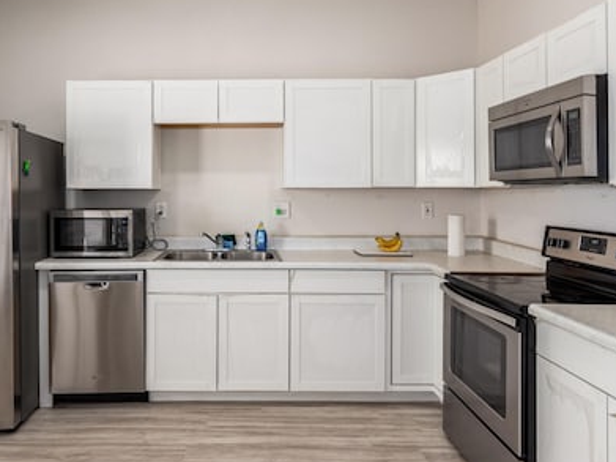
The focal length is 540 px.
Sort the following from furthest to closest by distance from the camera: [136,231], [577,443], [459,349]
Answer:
[136,231]
[459,349]
[577,443]

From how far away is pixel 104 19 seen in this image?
146 inches

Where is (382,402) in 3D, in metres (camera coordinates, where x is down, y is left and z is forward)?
(1.06, -0.44, 3.57)

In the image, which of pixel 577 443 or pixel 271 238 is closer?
pixel 577 443

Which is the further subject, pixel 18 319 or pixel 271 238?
pixel 271 238

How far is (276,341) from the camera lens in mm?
3410

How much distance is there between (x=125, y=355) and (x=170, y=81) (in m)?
1.79

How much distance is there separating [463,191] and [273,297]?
1685 millimetres

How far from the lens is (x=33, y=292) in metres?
3.11

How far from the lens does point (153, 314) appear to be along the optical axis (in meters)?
3.31

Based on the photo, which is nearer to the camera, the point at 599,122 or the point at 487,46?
the point at 599,122

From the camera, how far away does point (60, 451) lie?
2743 mm

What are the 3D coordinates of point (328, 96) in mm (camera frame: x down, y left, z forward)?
(-893, -129, 3591)

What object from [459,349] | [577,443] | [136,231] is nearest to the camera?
[577,443]

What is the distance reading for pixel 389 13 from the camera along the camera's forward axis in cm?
394

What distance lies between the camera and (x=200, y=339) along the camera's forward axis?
3.36m

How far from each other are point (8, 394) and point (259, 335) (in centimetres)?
146

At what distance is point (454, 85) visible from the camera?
137 inches

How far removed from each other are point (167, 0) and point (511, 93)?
2410mm

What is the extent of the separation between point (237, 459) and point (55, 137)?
8.42ft

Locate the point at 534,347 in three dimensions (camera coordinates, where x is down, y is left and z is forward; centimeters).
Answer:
(43, -84, 222)

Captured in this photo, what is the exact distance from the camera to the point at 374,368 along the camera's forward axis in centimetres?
347

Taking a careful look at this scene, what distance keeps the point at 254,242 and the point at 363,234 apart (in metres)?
0.81
